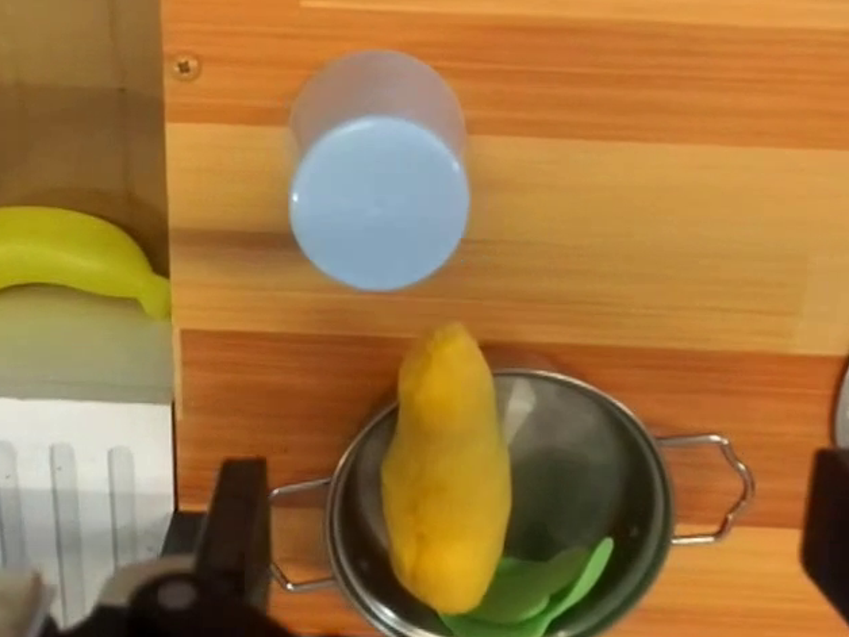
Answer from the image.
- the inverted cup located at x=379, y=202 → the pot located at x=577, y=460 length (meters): 0.117
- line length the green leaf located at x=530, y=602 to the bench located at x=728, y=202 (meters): 0.125
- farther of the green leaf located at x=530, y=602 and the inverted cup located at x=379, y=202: green leaf
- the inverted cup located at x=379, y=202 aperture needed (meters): 0.036
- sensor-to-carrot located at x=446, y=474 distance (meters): 0.242
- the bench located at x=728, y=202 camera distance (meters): 0.277
